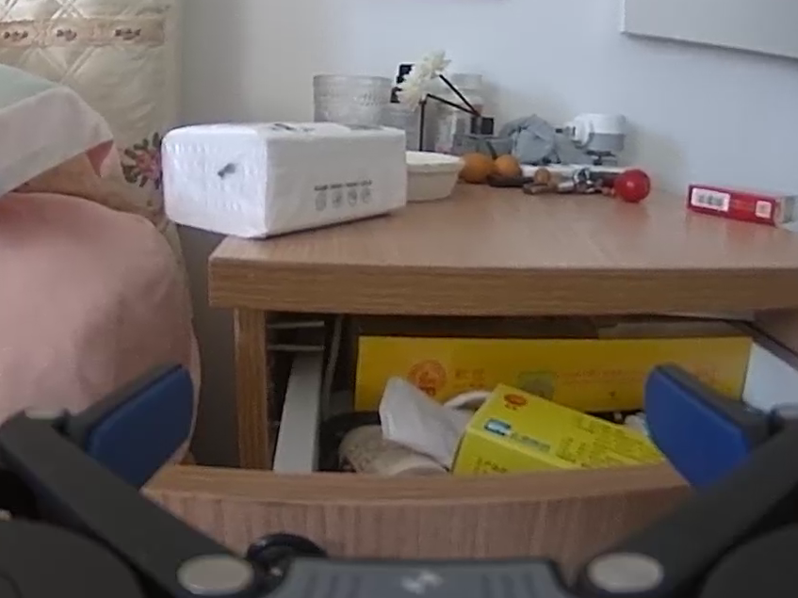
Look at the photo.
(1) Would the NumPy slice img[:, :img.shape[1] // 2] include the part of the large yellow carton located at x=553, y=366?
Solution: No.
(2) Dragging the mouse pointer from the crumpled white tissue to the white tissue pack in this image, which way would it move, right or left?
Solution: Left.
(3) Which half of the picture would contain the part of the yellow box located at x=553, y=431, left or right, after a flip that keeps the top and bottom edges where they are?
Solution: Left.
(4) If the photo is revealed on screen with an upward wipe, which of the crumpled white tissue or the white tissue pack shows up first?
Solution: The crumpled white tissue.
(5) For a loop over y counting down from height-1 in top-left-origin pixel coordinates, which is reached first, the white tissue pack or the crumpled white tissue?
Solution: The crumpled white tissue.
